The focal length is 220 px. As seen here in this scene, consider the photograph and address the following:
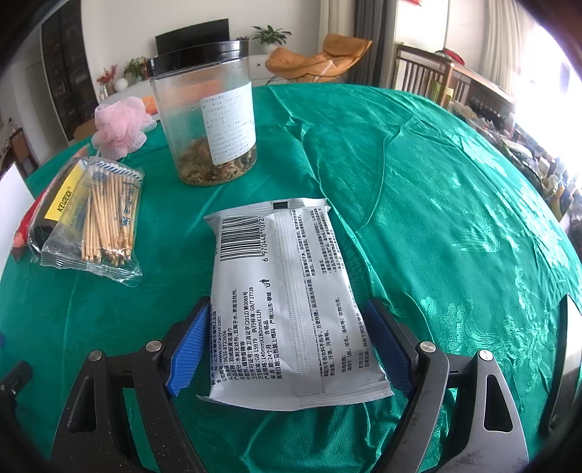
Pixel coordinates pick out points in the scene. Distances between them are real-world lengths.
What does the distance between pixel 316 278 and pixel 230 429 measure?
0.279 ft

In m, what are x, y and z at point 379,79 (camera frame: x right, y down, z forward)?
(0.915, -1.635, 1.701)

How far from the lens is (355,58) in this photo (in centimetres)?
135.3

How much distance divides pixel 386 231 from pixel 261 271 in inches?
3.61

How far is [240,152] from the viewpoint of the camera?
16.9cm

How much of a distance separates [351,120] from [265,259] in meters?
0.247

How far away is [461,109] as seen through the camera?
0.479 metres

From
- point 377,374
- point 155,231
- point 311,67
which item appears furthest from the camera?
point 311,67

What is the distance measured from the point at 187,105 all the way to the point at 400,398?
0.213 m

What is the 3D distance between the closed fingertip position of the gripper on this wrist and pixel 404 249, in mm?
82

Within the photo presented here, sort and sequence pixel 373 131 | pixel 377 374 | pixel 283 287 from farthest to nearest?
pixel 373 131 > pixel 283 287 > pixel 377 374

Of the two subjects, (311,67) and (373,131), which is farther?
(311,67)

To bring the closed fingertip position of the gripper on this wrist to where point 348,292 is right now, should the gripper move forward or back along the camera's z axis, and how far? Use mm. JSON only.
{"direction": "back", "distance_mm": 32}

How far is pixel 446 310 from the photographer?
4.20 inches

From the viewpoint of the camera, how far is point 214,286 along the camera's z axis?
104 millimetres

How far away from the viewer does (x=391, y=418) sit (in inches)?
2.89

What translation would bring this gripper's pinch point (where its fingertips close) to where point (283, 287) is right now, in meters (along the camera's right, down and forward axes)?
(-0.003, -0.016, -0.030)

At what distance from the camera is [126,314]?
10.7cm

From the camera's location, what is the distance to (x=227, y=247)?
0.377 ft

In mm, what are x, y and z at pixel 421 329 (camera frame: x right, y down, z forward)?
(73, 48, 101)

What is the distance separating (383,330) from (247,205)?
100mm

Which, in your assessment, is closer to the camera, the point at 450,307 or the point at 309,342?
the point at 309,342

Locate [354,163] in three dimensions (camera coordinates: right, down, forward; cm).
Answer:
(6.1, -7.3, 19.4)

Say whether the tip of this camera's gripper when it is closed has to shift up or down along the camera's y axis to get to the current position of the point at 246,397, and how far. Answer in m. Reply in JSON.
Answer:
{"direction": "down", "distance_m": 0.026}

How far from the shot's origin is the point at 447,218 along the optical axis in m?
0.153

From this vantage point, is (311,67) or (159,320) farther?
(311,67)

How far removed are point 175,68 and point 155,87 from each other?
1.00 inches
